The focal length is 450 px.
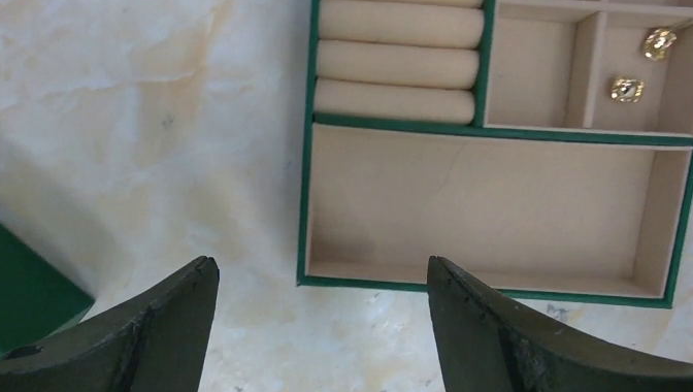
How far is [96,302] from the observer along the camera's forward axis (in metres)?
0.203

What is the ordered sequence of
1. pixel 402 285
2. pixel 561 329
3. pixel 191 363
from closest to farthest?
pixel 561 329 → pixel 191 363 → pixel 402 285

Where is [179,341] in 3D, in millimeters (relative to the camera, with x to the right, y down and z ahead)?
(-42, 36, 107)

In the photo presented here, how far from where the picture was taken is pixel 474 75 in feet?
0.577

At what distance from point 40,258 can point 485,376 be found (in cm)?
20.0

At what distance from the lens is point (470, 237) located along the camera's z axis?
0.201m

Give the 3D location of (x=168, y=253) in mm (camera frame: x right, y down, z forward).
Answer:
(-83, 27, 201)

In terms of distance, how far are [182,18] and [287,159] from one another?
75 mm

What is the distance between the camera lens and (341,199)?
196 mm

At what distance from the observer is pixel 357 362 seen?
210 mm

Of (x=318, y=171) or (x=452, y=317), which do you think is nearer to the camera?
(x=452, y=317)

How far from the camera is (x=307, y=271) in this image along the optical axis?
0.594 ft

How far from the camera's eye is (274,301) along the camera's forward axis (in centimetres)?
20.5

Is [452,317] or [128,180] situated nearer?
[452,317]

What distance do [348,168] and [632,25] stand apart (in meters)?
0.129

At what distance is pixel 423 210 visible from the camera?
198 mm

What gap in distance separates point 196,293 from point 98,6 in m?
0.142

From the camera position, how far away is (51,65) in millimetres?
189

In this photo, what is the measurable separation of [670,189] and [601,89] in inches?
1.93

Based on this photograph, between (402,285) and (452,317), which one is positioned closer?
(452,317)

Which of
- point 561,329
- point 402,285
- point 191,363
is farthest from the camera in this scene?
point 402,285

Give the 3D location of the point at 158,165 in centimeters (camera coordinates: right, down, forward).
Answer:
(-8.5, -1.4, 19.6)
